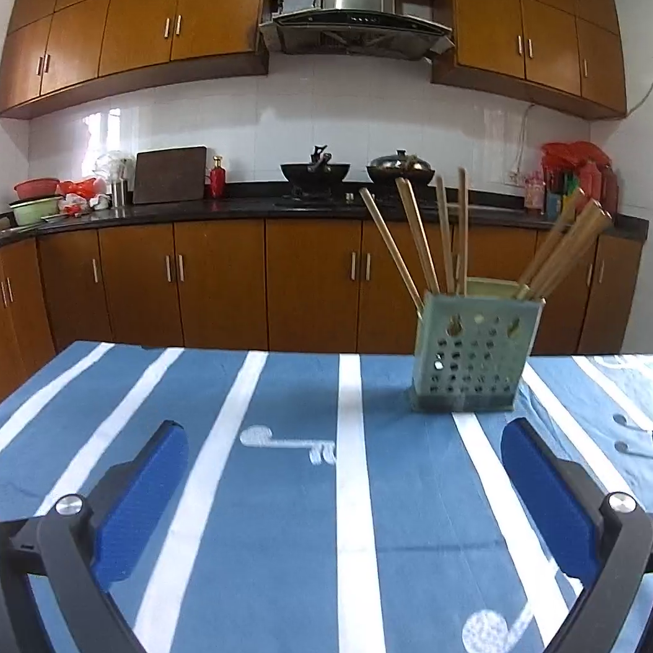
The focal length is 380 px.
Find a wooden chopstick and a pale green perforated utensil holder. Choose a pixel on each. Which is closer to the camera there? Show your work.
Wooden chopstick: pixel (404, 184), depth ≈ 30.1 cm
Pale green perforated utensil holder: pixel (473, 341), depth ≈ 39.1 cm
Depths: 30.1 < 39.1
Closer to the camera: wooden chopstick
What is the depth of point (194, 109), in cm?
171.1
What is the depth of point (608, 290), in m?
1.632
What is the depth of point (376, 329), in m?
1.614
